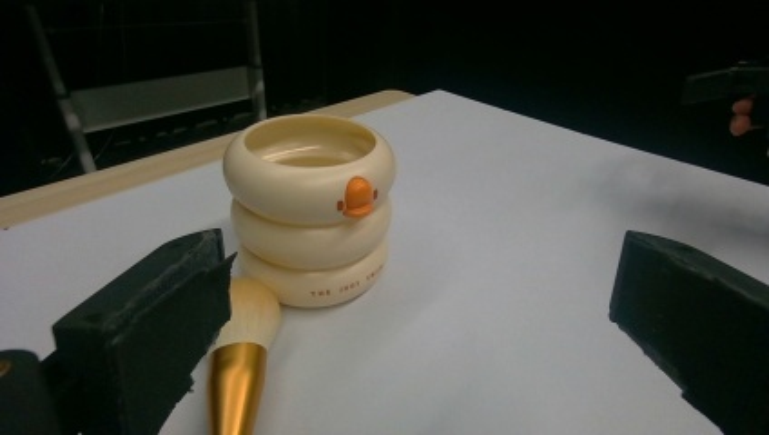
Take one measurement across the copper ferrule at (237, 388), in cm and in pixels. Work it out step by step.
Physical size ≈ 2.4 cm
Opposite edges: (209, 388), (262, 388)
Apparent size = 262 − 209 = 53 px
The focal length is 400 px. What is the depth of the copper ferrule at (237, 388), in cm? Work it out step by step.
Depth = focal length × physical size ÷ apparent size = 400 × 2.4 ÷ 53 = 18.1 cm
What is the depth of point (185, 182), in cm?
37.2
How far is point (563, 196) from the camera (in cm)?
41.4
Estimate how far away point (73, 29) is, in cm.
135.9
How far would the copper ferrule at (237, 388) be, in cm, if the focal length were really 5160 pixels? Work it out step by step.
Depth = focal length × physical size ÷ apparent size = 5160 × 2.4 ÷ 53 = 233.7 cm
